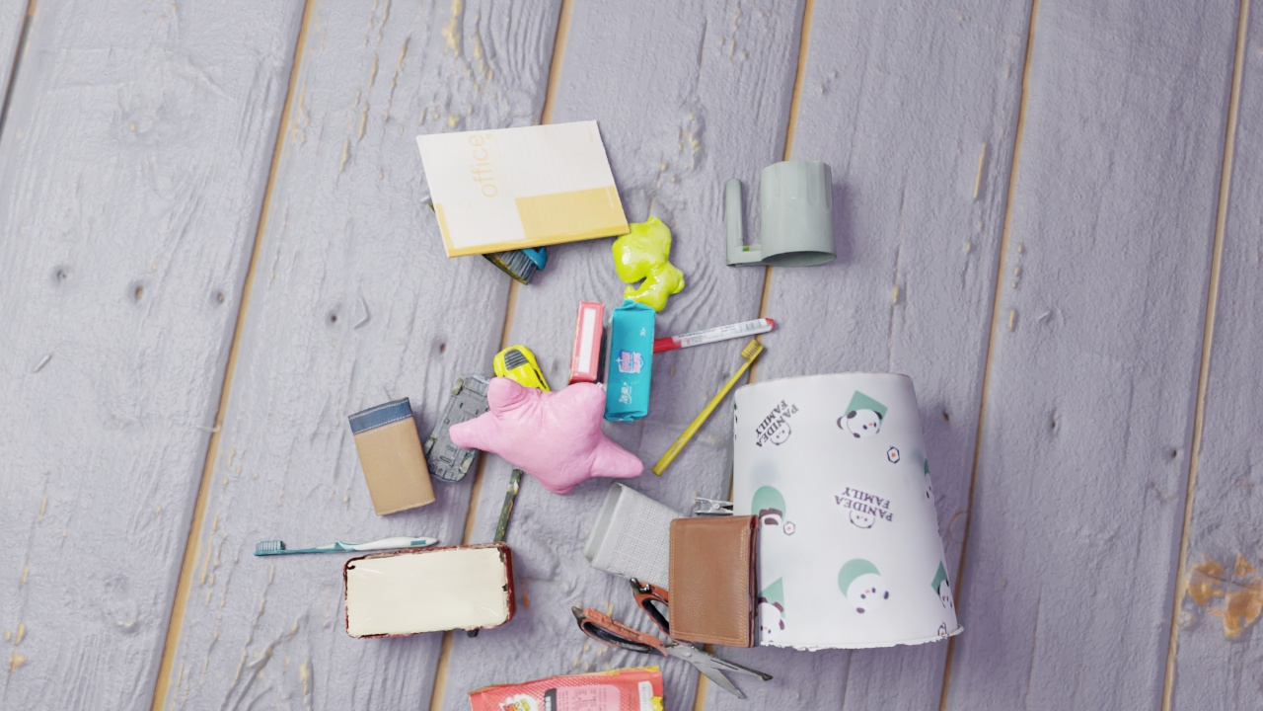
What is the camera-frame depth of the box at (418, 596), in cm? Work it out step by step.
Edge pixels: (344, 599), (513, 584)
Actual span parallel to the image plane ≈ 17.5 cm
Span in pixels = √((513 - 344)² + (599 - 584)²) = 170 px
Focal length ≈ 910 px
Distance from the camera = focal length · actual span / span in pixels = 910 · 17.5 / 170 = 93.7 cm
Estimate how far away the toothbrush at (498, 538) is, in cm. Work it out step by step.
Edge pixels: (518, 469), (472, 637)
Actual span parallel to the image plane ≈ 18.8 cm
Span in pixels = √((518 - 472)² + (637 - 469)²) = 174 px
Distance from the camera = focal length · actual span / span in pixels = 910 · 18.8 / 174 = 98.3 cm
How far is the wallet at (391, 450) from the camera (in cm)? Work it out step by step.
Edge pixels: (377, 405), (407, 510)
Actual span parallel to the image plane ≈ 11.4 cm
Span in pixels = √((407 - 377)² + (510 - 405)²) = 109 px
Distance from the camera = focal length · actual span / span in pixels = 910 · 11.4 / 109 = 95.2 cm
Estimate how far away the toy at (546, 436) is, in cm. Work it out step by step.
Edge pixels: (454, 444), (635, 455)
Actual span parallel to the image plane ≈ 18.5 cm
Span in pixels = √((635 - 454)² + (455 - 444)²) = 181 px
Distance from the camera = focal length · actual span / span in pixels = 910 · 18.5 / 181 = 93.0 cm
